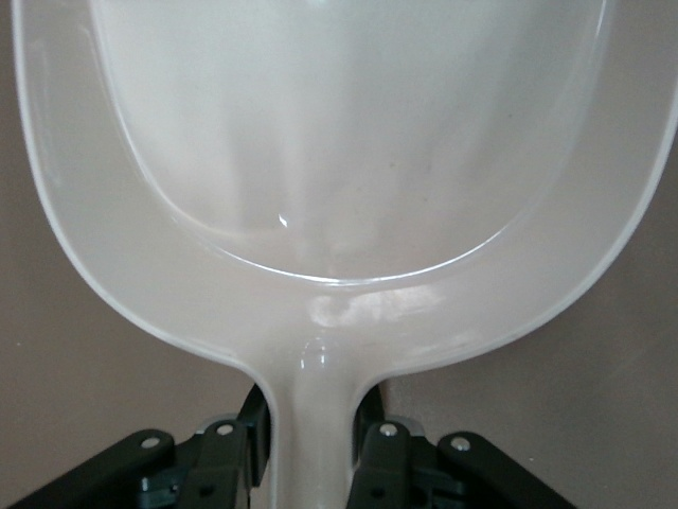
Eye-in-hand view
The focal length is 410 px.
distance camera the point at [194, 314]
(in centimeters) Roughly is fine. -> About 15 cm
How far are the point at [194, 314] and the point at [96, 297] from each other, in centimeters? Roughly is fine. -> About 11 cm
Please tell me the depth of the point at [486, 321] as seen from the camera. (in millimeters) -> About 136 mm
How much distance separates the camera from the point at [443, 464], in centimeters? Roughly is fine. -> About 11 cm
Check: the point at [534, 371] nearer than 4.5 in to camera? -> No
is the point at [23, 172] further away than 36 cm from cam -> No
